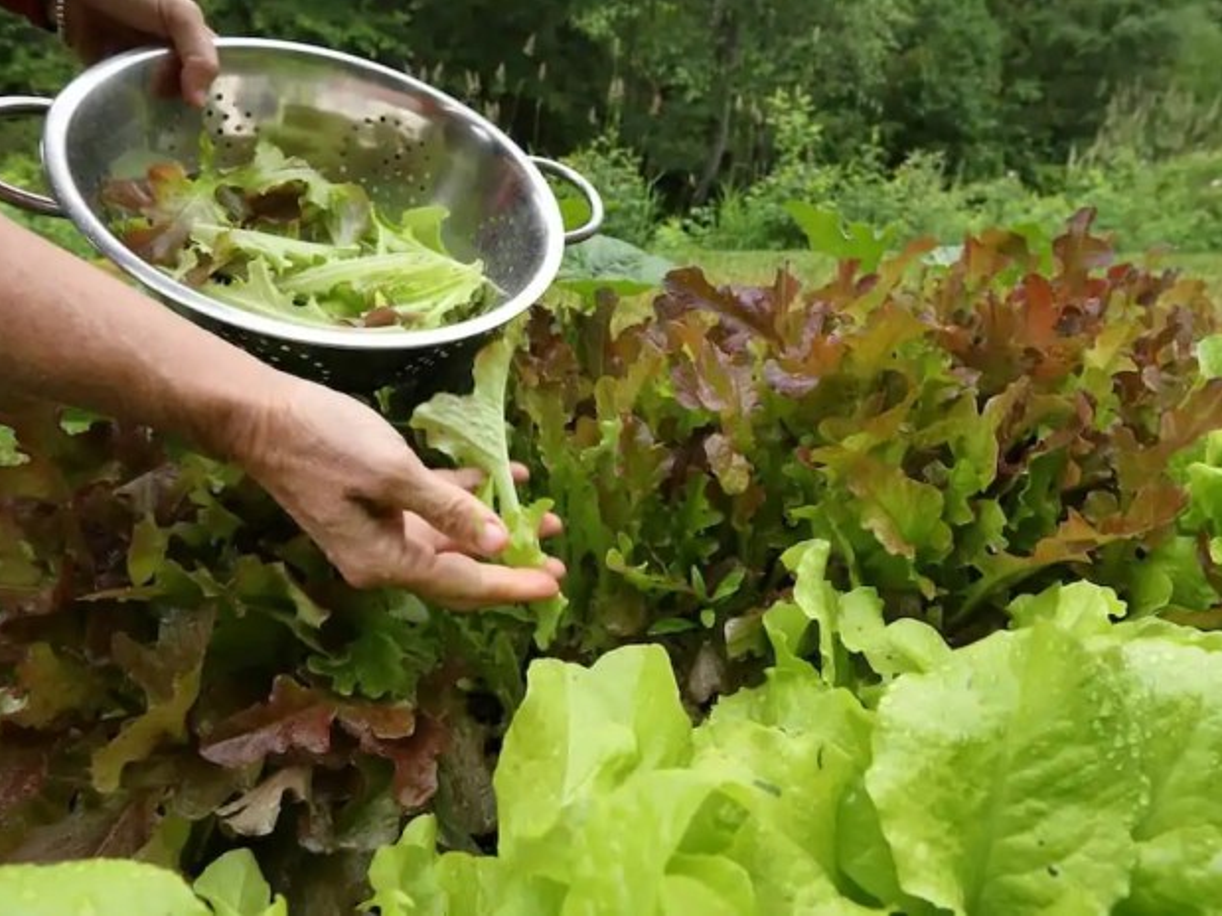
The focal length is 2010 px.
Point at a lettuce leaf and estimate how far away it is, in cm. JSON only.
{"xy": [490, 455], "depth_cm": 99.1}
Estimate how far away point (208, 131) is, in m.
1.311
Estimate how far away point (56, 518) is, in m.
0.966
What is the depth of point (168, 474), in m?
0.954
